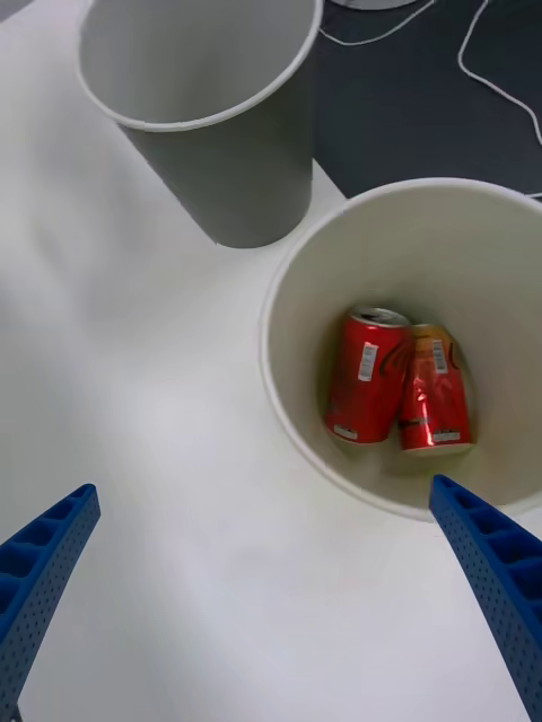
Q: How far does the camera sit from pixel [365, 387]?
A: 38.6 cm
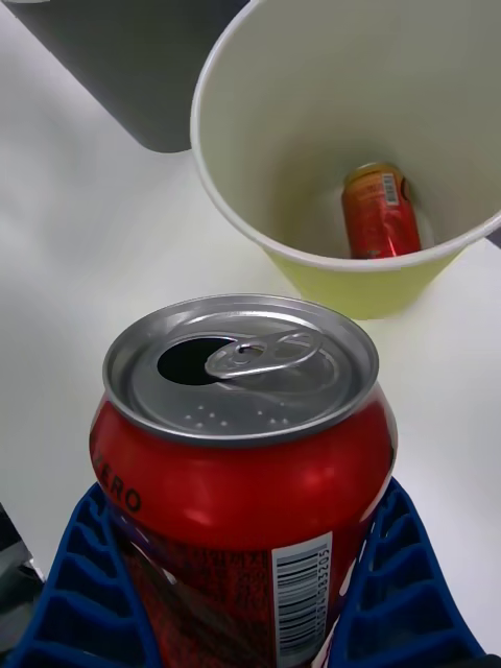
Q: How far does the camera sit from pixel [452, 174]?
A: 34.6 cm
